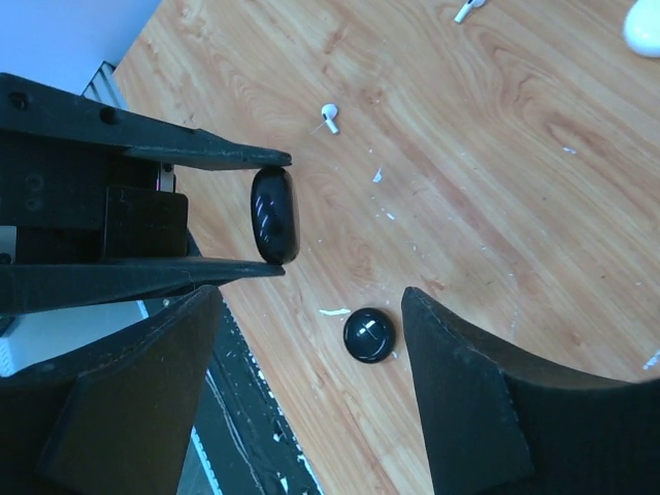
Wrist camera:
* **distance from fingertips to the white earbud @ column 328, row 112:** 306 millimetres
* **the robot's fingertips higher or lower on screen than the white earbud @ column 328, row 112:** lower
